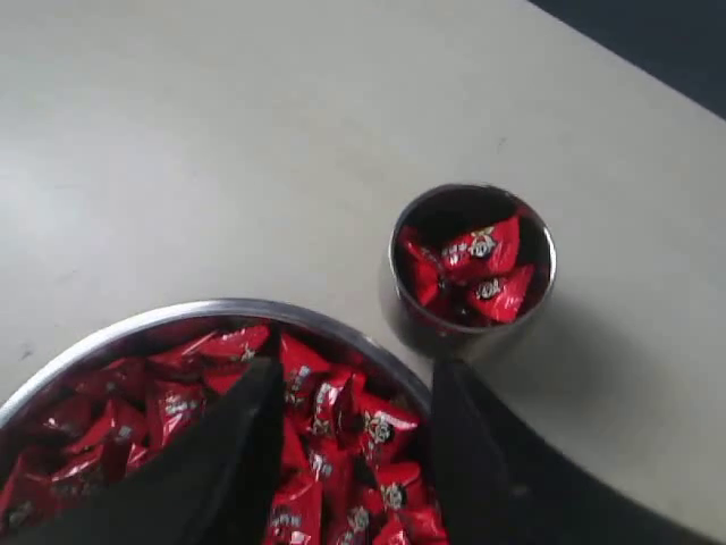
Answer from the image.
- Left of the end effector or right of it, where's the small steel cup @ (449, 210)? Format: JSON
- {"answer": "right"}
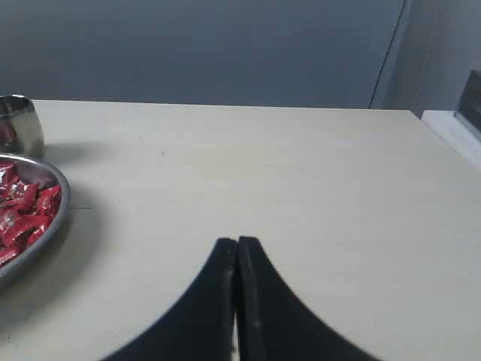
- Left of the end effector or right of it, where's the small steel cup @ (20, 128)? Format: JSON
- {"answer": "left"}
